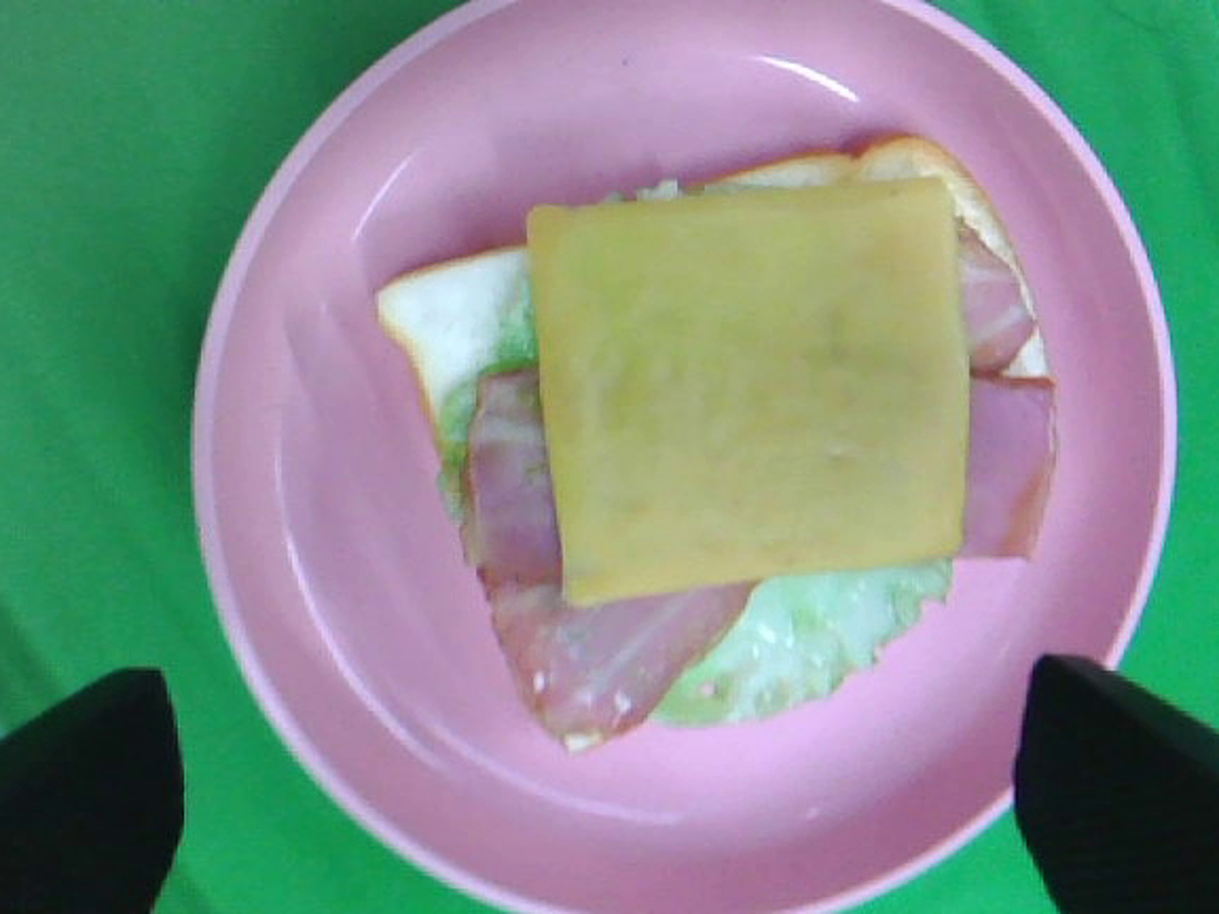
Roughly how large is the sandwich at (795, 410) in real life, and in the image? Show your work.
Actual span: about 13.1 cm
Endpoints: (462, 531), (1035, 324)
Apparent span = sqrt((1035 - 462)^2 + (531 - 324)^2) = 609 px
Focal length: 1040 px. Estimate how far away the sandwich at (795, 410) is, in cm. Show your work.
Distance = focal length * actual span / apparent span = 1040 * 13.1 / 609 = 22.4 cm
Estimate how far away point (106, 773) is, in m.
0.103
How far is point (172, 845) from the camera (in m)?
0.119
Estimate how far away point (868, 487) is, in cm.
22.4
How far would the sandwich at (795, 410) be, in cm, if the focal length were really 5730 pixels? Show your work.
Distance = focal length * actual span / apparent span = 5730 * 13.1 / 609 = 123.3 cm
